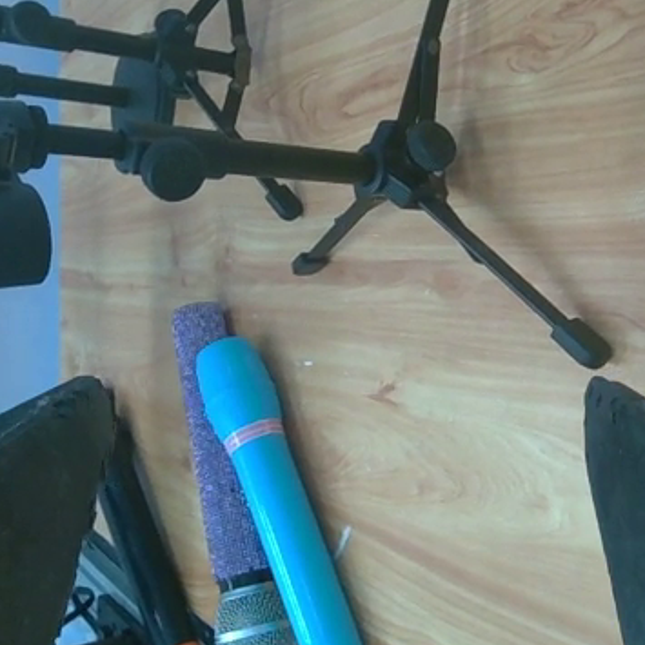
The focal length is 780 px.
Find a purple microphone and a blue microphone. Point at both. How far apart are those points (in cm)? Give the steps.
Purple microphone: at (257, 642), depth ≈ 44.9 cm
Blue microphone: at (240, 400), depth ≈ 46.8 cm
Gap in the image plane ≈ 13.8 cm
Depth gap = 46.8 - 44.9 = 1.9 cm
Total distance = √(gap in the image plane² + depth gap²) = √(13.8² + 1.9²) = 13.9 cm
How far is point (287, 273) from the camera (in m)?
0.488
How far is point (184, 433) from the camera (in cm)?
61.6
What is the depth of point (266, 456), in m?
0.457
